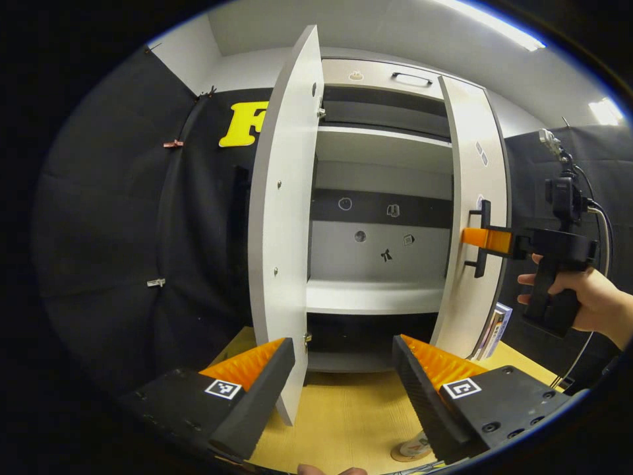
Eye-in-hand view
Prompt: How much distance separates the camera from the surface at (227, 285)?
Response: ~96.2 centimetres.

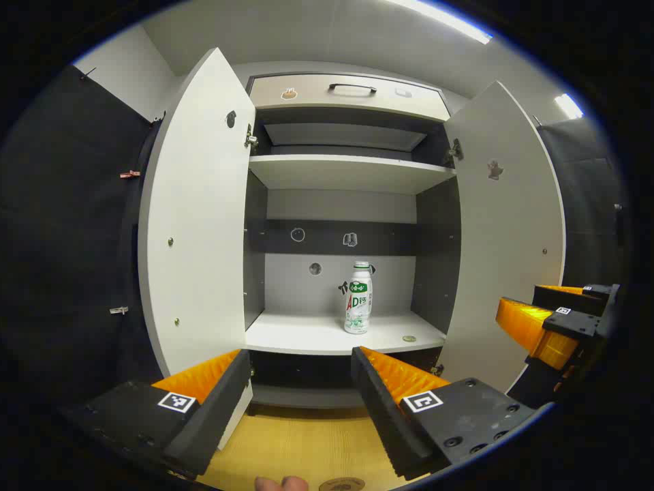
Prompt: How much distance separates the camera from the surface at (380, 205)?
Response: ~69.6 centimetres.

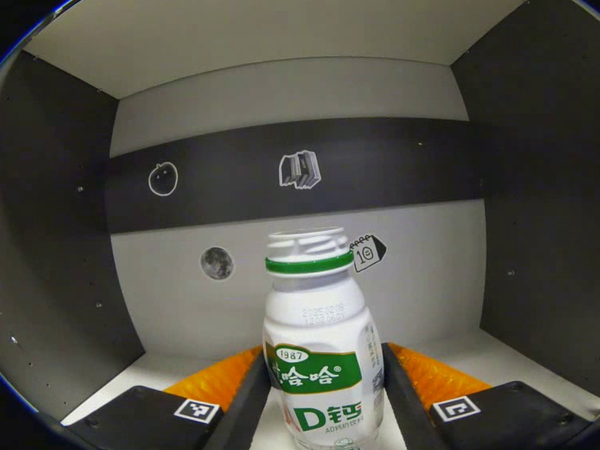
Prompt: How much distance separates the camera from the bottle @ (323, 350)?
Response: ~9.4 centimetres.

